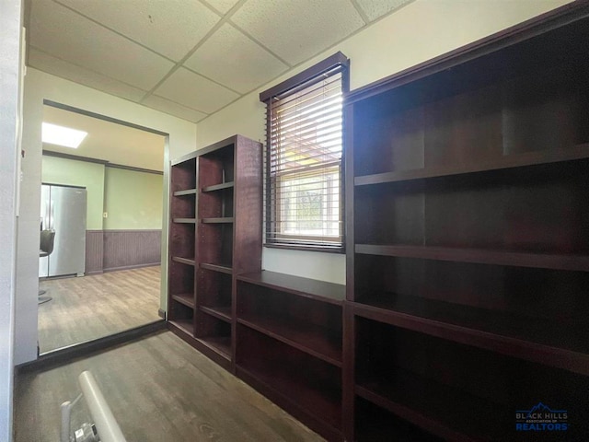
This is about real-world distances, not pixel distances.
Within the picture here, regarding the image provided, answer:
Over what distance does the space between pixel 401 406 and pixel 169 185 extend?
2.80 metres

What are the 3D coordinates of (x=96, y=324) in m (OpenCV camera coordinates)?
(-2.20, 1.15, 2.66)

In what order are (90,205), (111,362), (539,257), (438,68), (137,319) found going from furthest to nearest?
1. (90,205)
2. (137,319)
3. (111,362)
4. (438,68)
5. (539,257)

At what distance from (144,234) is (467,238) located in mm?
6951

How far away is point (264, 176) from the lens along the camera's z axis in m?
2.13

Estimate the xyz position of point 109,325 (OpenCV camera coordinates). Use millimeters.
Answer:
(-2034, 1146, 2635)

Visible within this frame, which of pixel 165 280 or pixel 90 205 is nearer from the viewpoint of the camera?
pixel 165 280

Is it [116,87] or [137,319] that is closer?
[116,87]

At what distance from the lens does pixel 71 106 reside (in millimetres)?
2178

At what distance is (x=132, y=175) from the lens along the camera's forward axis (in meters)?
6.07

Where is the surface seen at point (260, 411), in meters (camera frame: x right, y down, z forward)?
(-0.21, 1.21, 1.52)

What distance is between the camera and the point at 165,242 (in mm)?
2945

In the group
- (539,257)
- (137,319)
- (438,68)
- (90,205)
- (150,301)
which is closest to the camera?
(539,257)

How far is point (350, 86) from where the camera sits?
64.7 inches

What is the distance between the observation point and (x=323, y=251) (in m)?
1.72

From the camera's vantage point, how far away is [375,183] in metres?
1.19

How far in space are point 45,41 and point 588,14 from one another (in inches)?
114

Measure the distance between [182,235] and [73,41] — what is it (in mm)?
1796

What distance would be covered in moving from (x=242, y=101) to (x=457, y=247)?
227 centimetres

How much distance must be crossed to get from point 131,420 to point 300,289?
1.28 metres

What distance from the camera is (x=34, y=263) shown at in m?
1.97

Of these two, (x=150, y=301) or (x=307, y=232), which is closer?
(x=307, y=232)

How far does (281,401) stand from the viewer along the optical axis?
1.54 m
